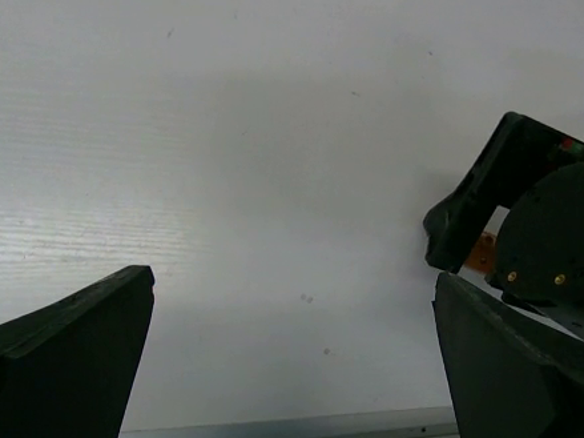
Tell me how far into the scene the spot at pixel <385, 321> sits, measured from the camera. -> 38.5 centimetres
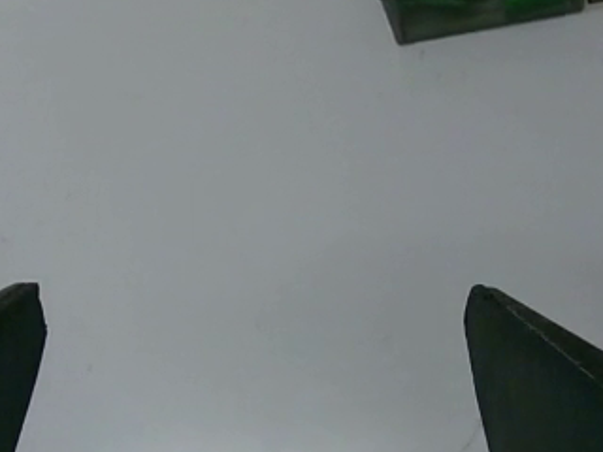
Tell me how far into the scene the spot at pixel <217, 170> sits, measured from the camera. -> 63.9 centimetres
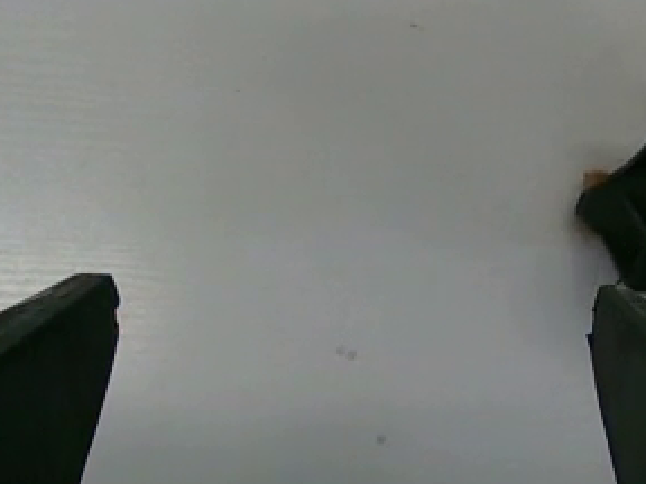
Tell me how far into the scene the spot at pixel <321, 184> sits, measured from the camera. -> 39.9 centimetres
